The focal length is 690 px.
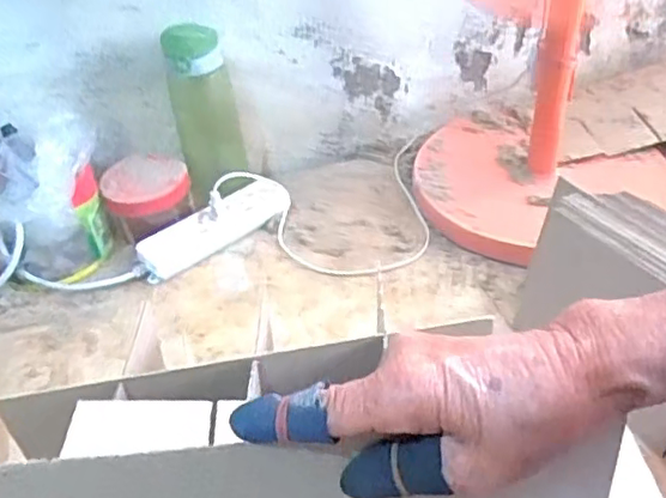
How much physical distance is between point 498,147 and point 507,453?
722 millimetres

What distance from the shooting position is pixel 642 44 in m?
1.01

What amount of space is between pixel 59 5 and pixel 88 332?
38.1 cm

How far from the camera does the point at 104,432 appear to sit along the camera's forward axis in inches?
17.40

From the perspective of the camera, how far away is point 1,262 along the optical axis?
0.81m

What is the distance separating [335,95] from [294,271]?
0.916 feet

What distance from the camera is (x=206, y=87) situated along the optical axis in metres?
0.84

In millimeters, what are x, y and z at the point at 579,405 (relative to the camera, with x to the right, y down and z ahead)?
(93, 59, 260)

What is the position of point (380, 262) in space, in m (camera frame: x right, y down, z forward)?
(0.055, 0.016, 0.805)

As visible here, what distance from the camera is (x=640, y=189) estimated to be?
0.90m

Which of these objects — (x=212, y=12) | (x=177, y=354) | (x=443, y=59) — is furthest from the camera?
(x=443, y=59)

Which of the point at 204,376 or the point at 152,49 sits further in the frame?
the point at 152,49

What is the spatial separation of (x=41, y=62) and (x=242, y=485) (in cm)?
69.7

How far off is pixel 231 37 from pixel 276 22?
2.36 inches

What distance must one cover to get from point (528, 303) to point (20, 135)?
2.058 ft

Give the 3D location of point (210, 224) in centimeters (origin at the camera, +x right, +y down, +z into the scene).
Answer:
(-15.0, -3.0, 84.2)

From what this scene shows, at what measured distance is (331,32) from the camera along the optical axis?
89.9 cm

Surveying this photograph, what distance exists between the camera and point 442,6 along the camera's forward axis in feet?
2.94

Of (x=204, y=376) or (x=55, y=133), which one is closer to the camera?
(x=204, y=376)

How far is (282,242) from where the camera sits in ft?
2.81

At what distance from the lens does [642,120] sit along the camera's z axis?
925 mm

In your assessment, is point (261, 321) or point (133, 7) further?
point (133, 7)

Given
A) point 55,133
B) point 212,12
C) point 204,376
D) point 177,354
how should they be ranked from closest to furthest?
point 204,376 → point 177,354 → point 55,133 → point 212,12
